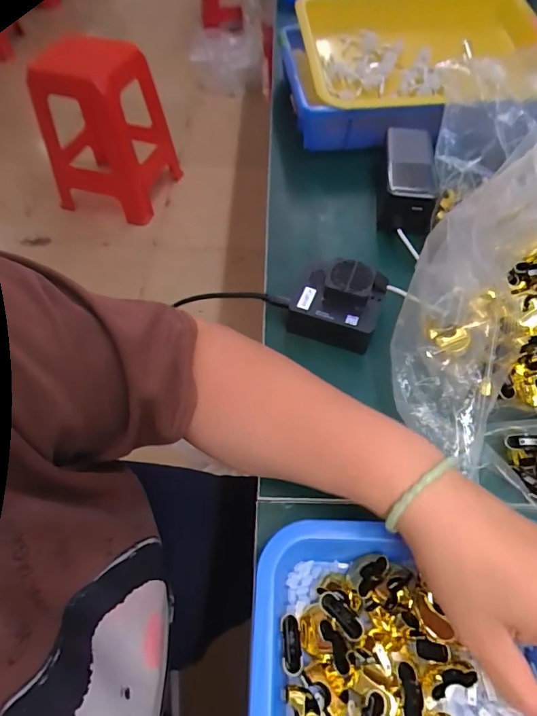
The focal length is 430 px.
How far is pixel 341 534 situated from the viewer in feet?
0.931

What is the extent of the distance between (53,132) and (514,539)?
172.3 cm

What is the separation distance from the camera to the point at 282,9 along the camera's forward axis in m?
0.788

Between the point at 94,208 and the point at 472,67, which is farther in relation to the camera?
the point at 94,208

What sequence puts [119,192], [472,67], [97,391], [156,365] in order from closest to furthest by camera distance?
1. [97,391]
2. [156,365]
3. [472,67]
4. [119,192]

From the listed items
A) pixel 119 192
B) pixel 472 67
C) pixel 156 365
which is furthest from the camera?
pixel 119 192

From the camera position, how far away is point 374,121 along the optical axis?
527 mm

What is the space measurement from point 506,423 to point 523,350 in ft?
0.200

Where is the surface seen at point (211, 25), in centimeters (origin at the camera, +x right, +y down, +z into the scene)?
(-30.7, -177.6, 230.3)

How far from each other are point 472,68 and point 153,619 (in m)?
0.646

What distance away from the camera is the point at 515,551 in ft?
0.688

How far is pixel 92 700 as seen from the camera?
23.7 cm

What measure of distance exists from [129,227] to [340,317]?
1415 mm

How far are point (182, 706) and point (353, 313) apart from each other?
509 mm

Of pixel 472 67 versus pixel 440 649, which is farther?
pixel 472 67

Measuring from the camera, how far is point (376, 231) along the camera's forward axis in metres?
0.484

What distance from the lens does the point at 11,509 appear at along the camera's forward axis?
0.700ft

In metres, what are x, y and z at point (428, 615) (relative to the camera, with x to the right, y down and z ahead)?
(0.095, 0.153, 0.255)

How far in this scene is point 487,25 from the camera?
652 millimetres

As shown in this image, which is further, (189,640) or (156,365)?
(189,640)

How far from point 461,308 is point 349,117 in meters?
0.292

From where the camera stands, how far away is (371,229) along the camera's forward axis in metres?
0.487

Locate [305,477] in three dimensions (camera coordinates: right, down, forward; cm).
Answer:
(2.4, 7.9, 28.4)
